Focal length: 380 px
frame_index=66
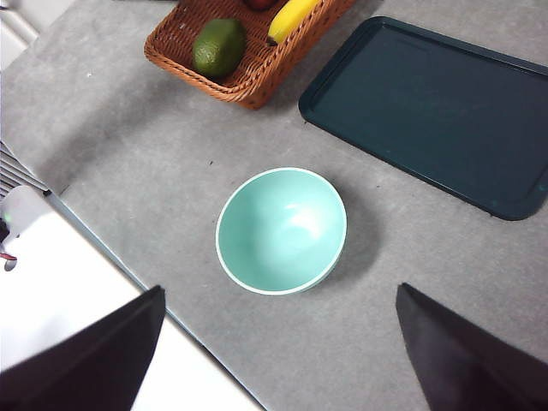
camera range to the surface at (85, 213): 19 inches
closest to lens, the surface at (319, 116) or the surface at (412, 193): The surface at (412, 193)
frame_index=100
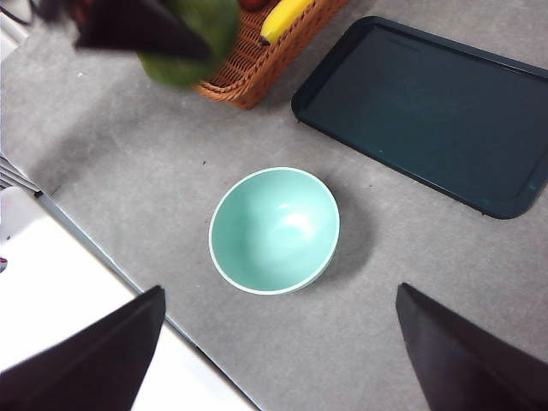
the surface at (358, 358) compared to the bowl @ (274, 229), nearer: The surface at (358, 358)
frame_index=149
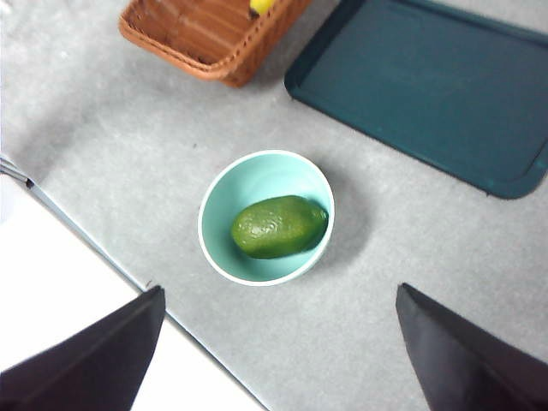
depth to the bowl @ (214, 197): 14 inches
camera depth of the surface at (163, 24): 19 inches
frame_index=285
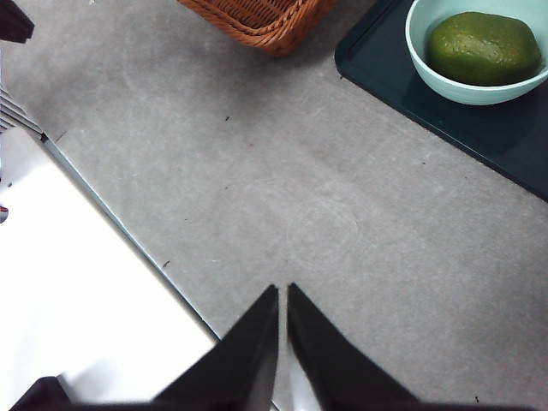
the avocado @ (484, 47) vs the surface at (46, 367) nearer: The avocado @ (484, 47)
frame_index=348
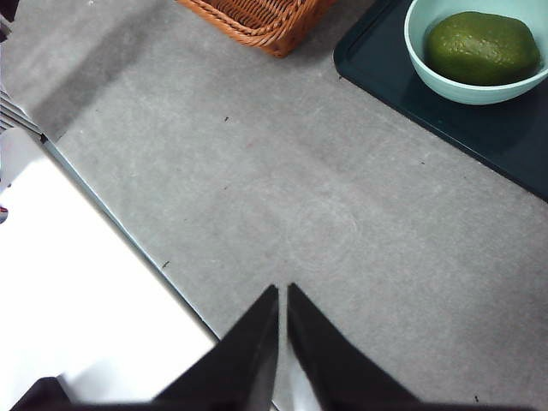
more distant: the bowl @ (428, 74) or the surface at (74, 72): The surface at (74, 72)
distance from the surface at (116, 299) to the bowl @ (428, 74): 13 inches
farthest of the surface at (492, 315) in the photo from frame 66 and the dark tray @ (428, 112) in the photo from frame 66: The dark tray @ (428, 112) in the photo from frame 66
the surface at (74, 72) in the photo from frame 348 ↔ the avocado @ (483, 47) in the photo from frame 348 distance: 18 inches
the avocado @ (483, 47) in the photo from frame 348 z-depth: 11 inches
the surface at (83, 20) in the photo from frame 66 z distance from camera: 27 inches
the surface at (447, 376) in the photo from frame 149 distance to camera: 4 inches
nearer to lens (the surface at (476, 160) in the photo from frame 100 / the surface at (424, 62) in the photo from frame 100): The surface at (476, 160) in the photo from frame 100
